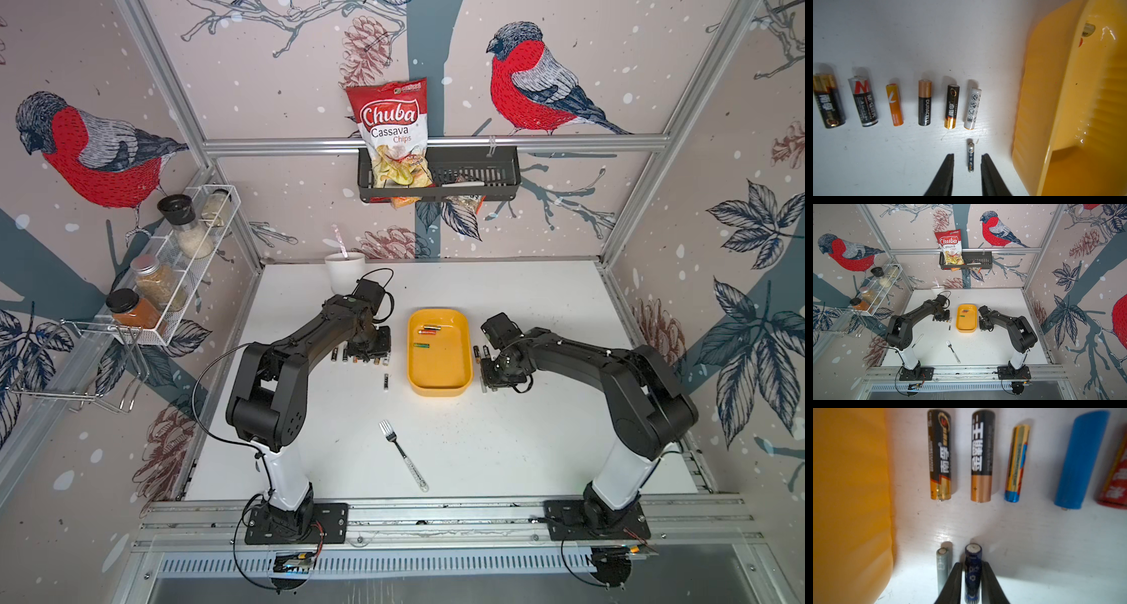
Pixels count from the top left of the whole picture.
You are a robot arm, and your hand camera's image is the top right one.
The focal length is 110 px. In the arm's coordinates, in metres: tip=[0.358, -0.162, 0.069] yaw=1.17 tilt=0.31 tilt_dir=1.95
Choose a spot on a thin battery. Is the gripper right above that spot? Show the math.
Thin battery: at (970, 155)
Spot straight below the gripper: (959, 125)
Error right in the image ≈ 0.013 m
Error up in the image ≈ -0.039 m
Image right, in the arm's axes = (cos(yaw), sin(yaw)) = (cos(1.17), sin(1.17)) = (0.390, 0.921)
Image up, in the arm's axes = (-sin(yaw), cos(yaw)) = (-0.921, 0.390)
Move = error right × image right + error up × image up = 0.013 × (0.390, 0.921) + (-0.039) × (-0.921, 0.390) = (0.041, -0.003) m
Target = tip + move = (0.358, -0.162) + (0.041, -0.003) = (0.399, -0.165) m
Length of the move = √(0.041² + (-0.003)²) = 0.041 m
Lined up (within 0.02 m)? 0.041 ≥ 0.02, so no
